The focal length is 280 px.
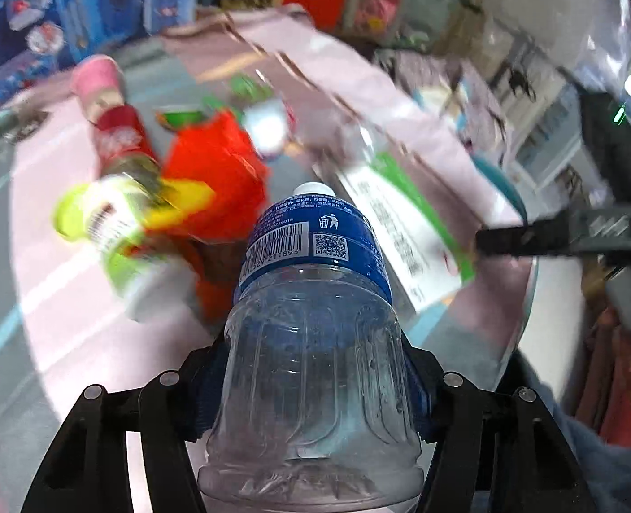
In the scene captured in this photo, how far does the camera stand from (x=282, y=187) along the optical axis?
23.6 cm

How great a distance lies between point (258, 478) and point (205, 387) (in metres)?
0.034

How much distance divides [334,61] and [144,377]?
0.465m

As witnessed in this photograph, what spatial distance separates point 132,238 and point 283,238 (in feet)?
0.306

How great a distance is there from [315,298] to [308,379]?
0.025 meters

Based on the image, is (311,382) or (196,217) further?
(196,217)

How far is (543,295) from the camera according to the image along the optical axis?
0.978 m

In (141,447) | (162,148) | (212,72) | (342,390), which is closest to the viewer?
(342,390)

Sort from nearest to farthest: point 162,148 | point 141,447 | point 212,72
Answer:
point 141,447, point 162,148, point 212,72

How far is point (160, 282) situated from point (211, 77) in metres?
0.334

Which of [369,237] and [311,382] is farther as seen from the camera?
[369,237]

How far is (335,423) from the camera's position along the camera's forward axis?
0.063 m

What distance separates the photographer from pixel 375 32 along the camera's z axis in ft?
1.760

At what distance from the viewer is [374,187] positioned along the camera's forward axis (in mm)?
217

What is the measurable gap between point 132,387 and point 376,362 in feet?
0.488

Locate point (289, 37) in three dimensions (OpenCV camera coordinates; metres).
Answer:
(-0.044, -0.393, 0.378)

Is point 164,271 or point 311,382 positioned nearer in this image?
point 311,382

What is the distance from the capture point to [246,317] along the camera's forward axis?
86 mm

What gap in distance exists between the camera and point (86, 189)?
0.177 m

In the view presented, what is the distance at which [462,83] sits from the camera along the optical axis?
46.9 cm

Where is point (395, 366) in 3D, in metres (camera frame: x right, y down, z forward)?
(0.026, 0.035, 0.080)

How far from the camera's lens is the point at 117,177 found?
0.464ft

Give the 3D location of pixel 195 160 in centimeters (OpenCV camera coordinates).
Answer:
(-10.2, -8.2, 20.9)
